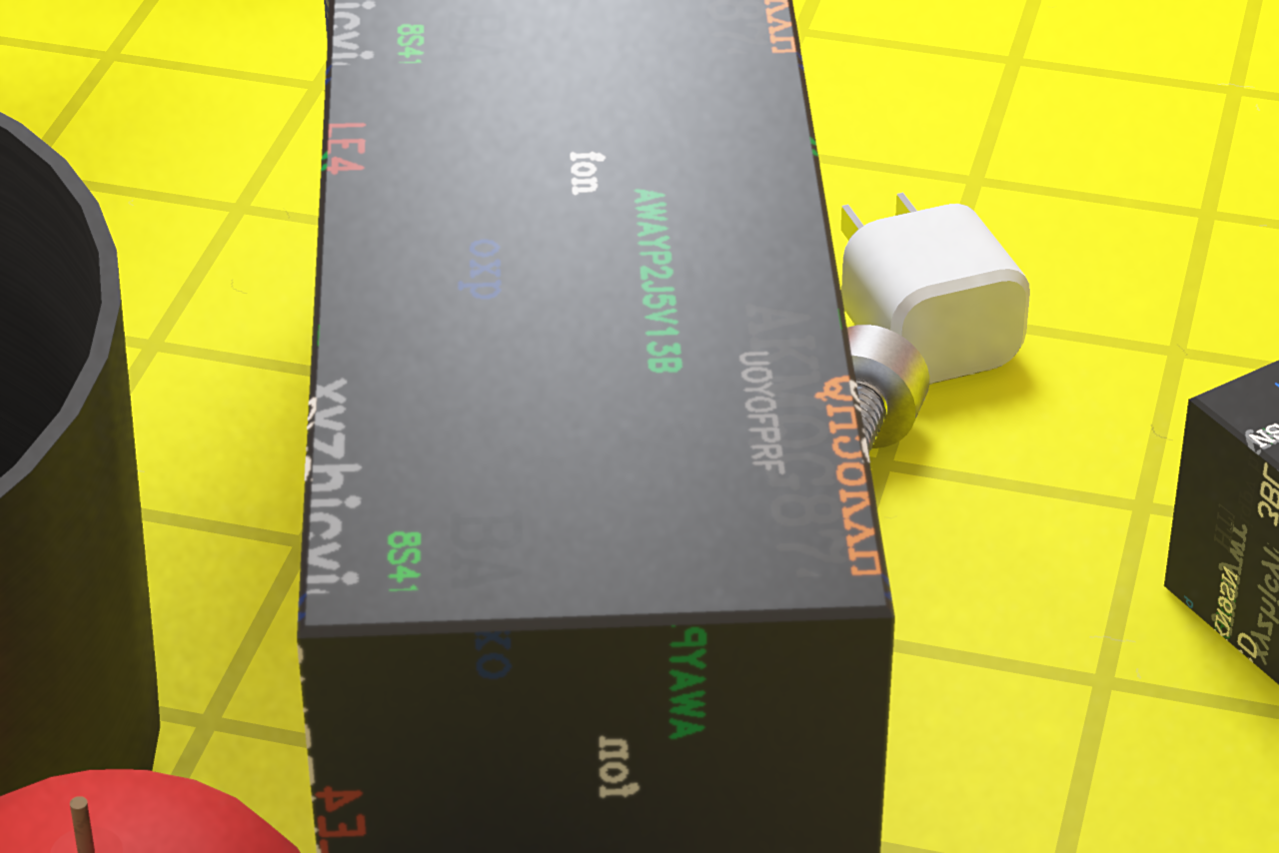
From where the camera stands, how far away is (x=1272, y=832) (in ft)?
1.84

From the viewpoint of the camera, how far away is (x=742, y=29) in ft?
1.21

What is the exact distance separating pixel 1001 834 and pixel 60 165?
200mm

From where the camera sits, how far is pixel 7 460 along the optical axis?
2.027ft

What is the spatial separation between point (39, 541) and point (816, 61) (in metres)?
0.31

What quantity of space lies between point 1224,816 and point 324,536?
0.988 ft

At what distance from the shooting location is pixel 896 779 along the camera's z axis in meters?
0.57

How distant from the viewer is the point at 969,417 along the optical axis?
25.67 inches

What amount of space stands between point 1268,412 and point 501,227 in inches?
10.70

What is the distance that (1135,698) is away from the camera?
587mm

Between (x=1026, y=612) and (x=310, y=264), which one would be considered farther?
(x=310, y=264)

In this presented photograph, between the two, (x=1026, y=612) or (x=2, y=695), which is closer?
(x=2, y=695)

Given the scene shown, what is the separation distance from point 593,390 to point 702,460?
0.60 inches

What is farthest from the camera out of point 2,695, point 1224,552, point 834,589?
point 1224,552

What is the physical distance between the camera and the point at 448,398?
0.32 metres

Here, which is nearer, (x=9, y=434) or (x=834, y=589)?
(x=834, y=589)

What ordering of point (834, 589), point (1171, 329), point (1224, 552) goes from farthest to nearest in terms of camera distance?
1. point (1171, 329)
2. point (1224, 552)
3. point (834, 589)

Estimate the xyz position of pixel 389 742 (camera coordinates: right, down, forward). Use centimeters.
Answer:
(-2.3, 2.9, 29.8)

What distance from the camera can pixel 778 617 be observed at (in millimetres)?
291

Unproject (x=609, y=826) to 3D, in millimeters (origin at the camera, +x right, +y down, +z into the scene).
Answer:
(-3, 38, 306)

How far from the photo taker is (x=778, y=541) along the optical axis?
0.980ft

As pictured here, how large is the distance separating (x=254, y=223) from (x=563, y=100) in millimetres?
357

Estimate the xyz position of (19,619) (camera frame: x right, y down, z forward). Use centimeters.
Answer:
(-9.6, 3.0, 50.1)
